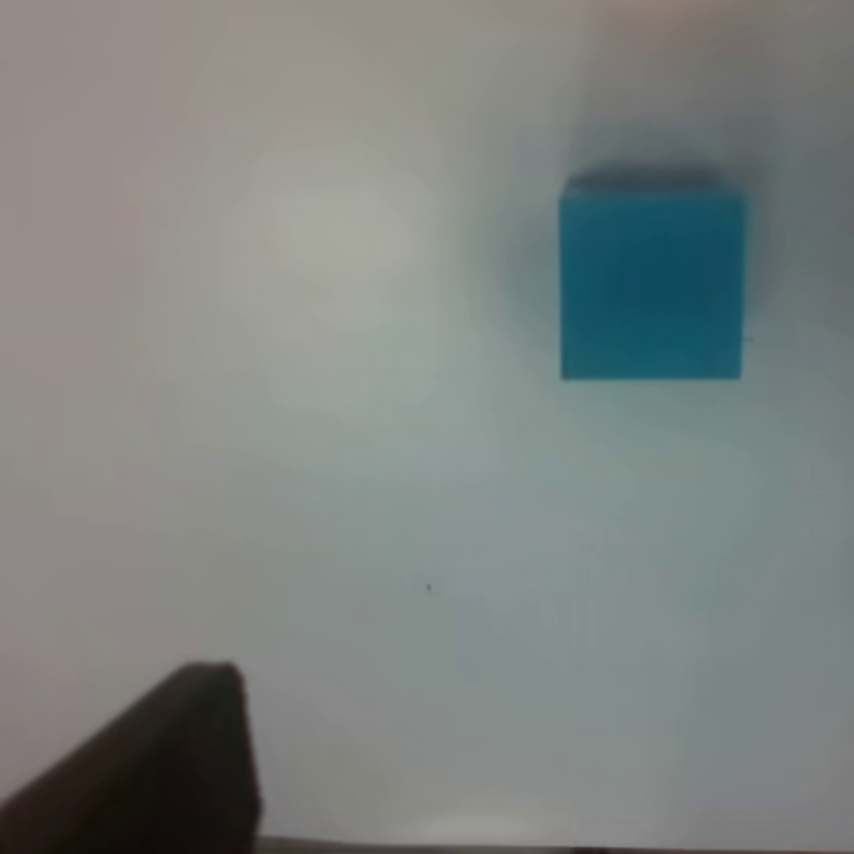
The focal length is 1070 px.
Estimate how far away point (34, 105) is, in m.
0.26
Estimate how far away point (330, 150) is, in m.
0.26
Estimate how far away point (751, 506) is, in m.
0.29
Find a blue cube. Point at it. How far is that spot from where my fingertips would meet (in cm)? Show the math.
Where the fingertips would meet: at (607, 708), depth ≈ 12.0 cm
Blue cube: at (653, 278), depth ≈ 23.0 cm
Ahead = object depth − fingertip depth = 23.0 − 12.0 = 11.0 cm
Right of the fingertips ≈ 1.4 cm
Down from the fingertips ≈ -6.4 cm
Distance = √(ahead² + right² + down²) = √(11.0² + 1.4² + (-6.4)²) = 12.8 cm
